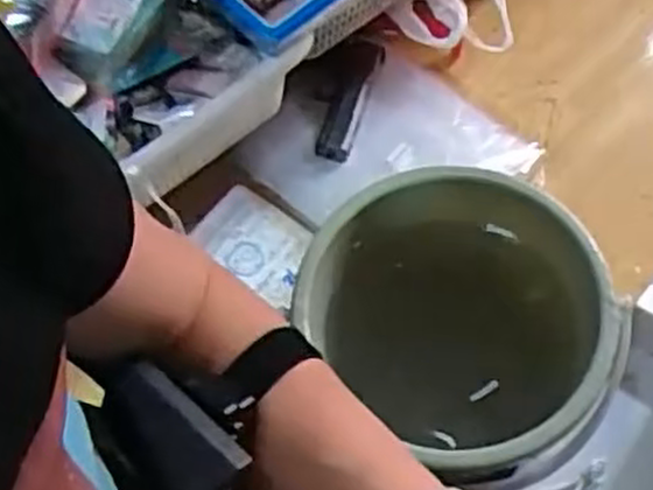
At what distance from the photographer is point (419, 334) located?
2.629 feet

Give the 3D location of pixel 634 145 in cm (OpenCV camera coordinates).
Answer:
(35.8, -11.6, 100.2)

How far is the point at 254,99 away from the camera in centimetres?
82.8

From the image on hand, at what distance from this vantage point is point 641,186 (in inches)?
38.40

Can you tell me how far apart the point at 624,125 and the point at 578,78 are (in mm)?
84

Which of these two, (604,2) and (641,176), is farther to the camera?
(604,2)

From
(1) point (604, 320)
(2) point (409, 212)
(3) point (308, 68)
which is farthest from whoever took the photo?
(3) point (308, 68)

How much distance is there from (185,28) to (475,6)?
1.380 ft

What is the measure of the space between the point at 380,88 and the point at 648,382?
1.490 ft

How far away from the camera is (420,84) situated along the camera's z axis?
1043mm

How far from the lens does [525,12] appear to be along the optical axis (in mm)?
1112

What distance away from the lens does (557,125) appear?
102.6 centimetres

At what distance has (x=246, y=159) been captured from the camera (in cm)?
99.4

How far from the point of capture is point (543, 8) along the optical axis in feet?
3.677

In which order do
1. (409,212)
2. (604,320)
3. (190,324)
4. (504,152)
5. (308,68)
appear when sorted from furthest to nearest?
(308,68) > (504,152) > (409,212) > (604,320) > (190,324)

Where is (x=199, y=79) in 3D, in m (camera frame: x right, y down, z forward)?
(-0.118, -0.154, 0.835)

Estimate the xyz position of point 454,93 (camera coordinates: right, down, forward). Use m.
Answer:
(0.150, -0.178, 1.029)

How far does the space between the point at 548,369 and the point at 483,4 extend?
509mm

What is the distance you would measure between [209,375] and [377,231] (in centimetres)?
42.3

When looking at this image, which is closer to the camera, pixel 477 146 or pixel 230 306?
pixel 230 306

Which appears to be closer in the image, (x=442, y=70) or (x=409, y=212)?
(x=409, y=212)

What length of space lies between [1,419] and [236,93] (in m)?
0.498

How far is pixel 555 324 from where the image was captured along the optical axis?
78.0cm
